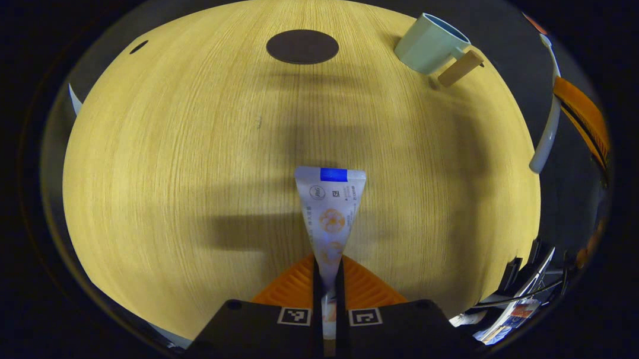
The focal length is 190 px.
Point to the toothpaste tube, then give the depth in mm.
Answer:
(330, 211), 129 mm

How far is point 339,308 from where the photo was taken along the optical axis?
0.08 metres

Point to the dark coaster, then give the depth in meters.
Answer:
(302, 47), 0.179 meters

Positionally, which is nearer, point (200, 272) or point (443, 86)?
point (200, 272)

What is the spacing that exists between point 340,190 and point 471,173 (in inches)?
7.26

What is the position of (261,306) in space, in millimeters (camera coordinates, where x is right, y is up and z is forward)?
(-30, -72, 71)

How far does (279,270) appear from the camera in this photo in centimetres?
13.9

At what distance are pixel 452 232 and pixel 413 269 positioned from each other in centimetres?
6.6

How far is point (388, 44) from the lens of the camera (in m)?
0.21

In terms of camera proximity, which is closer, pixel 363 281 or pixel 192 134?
pixel 363 281

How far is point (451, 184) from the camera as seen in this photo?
175 mm

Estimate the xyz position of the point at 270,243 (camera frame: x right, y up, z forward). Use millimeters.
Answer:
(-40, -58, 141)

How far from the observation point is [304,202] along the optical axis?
0.13 metres

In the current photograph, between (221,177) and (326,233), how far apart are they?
9.8 cm

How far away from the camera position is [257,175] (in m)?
0.15

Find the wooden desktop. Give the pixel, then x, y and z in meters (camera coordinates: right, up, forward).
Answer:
(185, 166), at (-0.121, 0.013, 0.140)

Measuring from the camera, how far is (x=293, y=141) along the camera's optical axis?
158mm

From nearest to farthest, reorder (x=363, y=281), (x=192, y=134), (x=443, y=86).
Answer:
(x=363, y=281) → (x=192, y=134) → (x=443, y=86)

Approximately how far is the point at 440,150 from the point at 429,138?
0.066 feet

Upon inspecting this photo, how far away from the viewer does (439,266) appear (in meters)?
0.16
